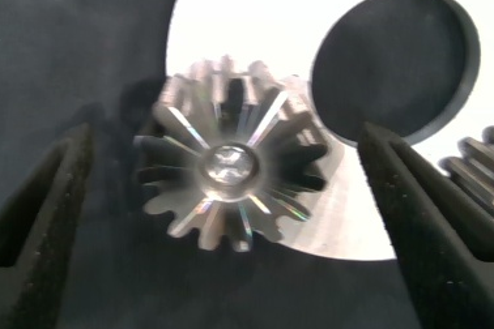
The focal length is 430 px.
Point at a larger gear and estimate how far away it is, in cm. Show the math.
Location: (237, 146)
Edges: (142, 150), (320, 157)
Size in pixels = sqrt((320 - 142)^2 + (157 - 150)^2) = 178 px
Actual size: about 4.6 cm
Depth = focal length * actual size / size in pixels = 430 * 4.6 / 178 = 11.1 cm
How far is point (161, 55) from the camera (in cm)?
13.4
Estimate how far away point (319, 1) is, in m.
0.12
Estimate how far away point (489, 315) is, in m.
0.07
